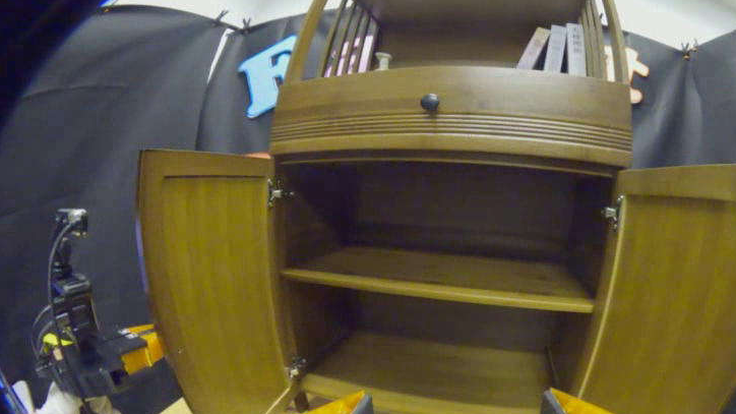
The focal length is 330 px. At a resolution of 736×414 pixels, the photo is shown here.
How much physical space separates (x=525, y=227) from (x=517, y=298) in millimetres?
452

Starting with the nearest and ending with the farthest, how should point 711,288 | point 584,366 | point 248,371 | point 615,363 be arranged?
point 711,288
point 615,363
point 584,366
point 248,371

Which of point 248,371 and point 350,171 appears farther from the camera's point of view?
point 350,171

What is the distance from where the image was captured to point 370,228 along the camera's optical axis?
106.4 centimetres

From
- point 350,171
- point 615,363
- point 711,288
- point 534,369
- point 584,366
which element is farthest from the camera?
point 350,171

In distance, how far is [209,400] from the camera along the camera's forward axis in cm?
46.0

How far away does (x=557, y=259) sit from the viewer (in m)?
0.849

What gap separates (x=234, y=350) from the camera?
54.3cm

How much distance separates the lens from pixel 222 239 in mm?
542

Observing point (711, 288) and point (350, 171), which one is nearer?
point (711, 288)

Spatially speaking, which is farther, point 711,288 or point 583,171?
point 583,171

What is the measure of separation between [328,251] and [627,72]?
86.5cm

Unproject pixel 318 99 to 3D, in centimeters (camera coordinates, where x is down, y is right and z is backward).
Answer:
(-24.1, -10.7, -61.0)

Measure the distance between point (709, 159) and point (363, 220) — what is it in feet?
4.453

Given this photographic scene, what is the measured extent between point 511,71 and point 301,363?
870mm

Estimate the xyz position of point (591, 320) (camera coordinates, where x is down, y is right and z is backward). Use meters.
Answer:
(0.227, 0.405, -0.458)

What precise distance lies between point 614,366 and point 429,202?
29.44 inches

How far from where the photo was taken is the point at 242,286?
23.10 inches

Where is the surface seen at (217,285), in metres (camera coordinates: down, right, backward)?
(0.138, -0.278, -0.526)

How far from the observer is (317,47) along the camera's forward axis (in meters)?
0.954

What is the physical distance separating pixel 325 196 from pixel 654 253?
76.3 centimetres

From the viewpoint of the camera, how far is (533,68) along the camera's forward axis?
0.737 metres

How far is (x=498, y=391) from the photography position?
0.654 meters
